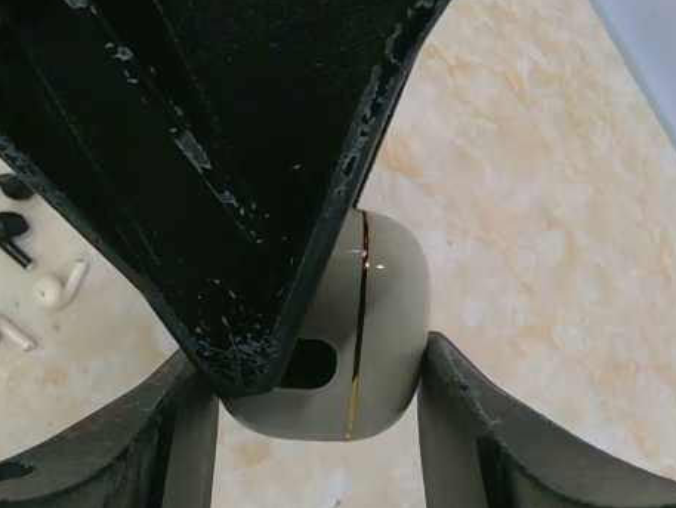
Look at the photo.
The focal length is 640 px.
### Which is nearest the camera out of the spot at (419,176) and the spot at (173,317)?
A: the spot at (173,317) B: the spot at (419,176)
A

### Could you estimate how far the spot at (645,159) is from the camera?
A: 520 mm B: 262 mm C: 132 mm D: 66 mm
A

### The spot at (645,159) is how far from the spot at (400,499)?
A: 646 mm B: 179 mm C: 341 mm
C

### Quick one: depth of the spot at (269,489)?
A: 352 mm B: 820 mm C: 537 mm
A

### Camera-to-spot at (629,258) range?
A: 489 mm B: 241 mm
A

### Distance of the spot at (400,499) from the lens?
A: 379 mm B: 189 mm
A

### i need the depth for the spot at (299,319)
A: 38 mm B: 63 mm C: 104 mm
C

